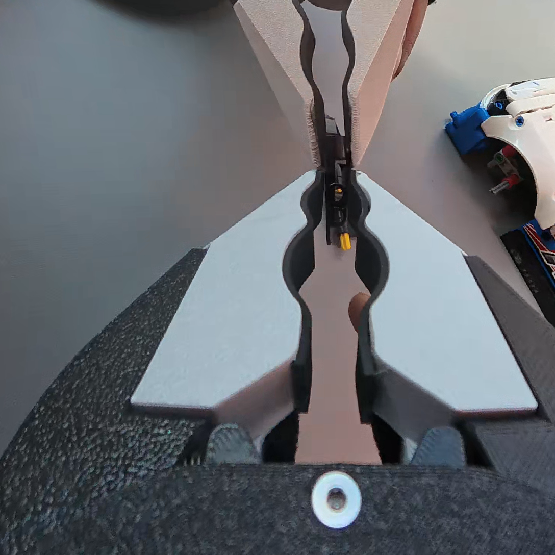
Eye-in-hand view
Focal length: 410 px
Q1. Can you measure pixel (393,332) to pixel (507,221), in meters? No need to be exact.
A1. Somewhere around 0.21 m.

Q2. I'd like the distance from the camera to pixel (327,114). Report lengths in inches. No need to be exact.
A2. It's about 9 in away.

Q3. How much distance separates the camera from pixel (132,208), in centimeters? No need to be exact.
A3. Estimated at 19 cm.

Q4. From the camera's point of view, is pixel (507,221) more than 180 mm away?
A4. Yes

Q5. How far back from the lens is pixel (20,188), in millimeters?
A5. 181 mm.

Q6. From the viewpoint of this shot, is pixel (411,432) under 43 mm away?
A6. No

